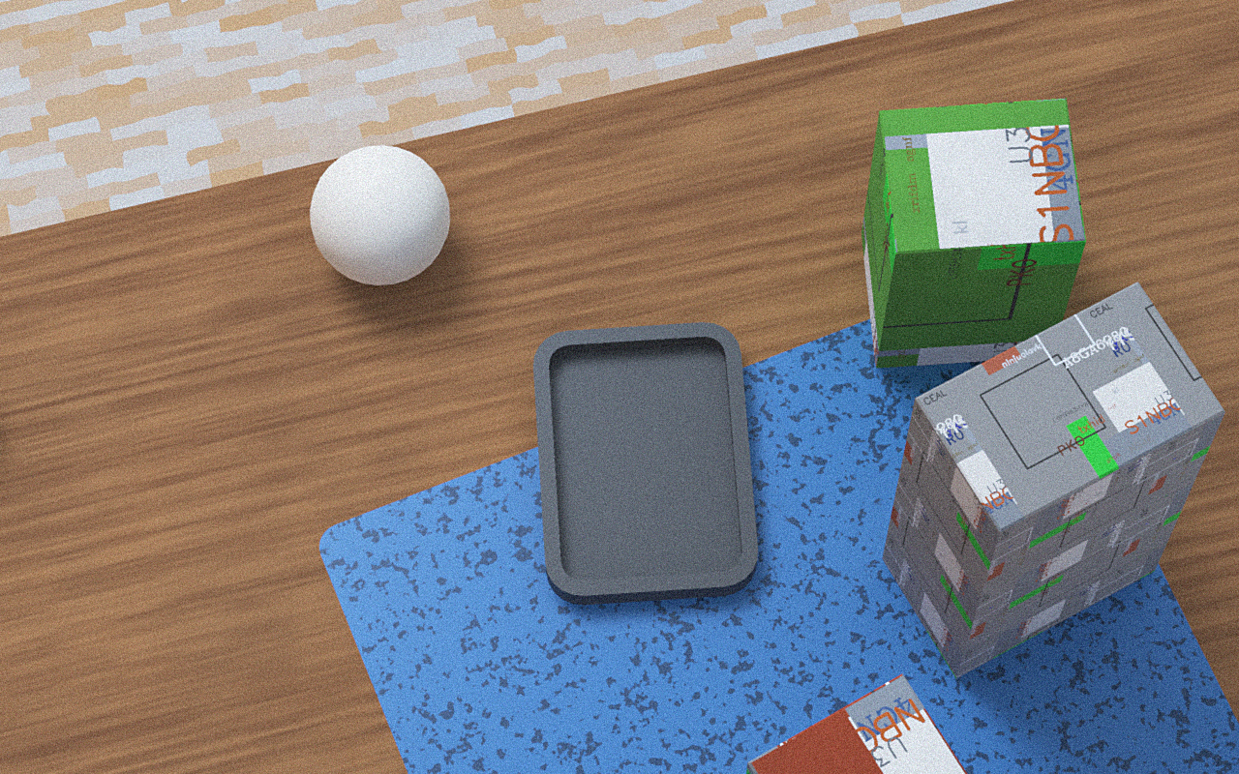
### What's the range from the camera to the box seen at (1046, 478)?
It's roughly 113 cm from the lens.

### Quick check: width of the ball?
I'd estimate 6 cm.

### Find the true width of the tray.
About 8 cm, judging by the image.

